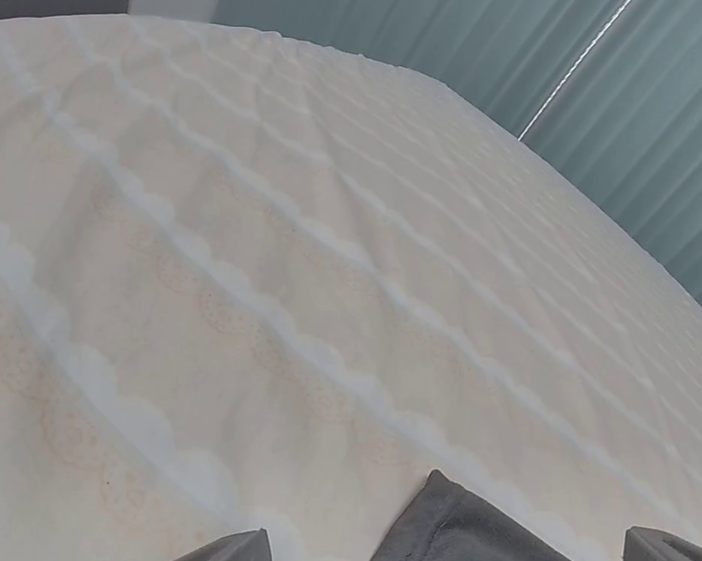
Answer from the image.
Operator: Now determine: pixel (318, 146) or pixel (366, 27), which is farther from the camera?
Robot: pixel (366, 27)
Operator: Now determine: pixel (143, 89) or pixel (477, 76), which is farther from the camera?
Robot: pixel (477, 76)
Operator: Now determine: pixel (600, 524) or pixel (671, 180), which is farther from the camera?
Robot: pixel (671, 180)
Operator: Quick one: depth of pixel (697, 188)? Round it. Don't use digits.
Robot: one hundred thirteen centimetres
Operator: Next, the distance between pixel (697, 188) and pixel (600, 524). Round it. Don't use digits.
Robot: one hundred sixty-two centimetres
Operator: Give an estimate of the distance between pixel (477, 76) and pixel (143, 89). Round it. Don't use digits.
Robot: one hundred fifty centimetres
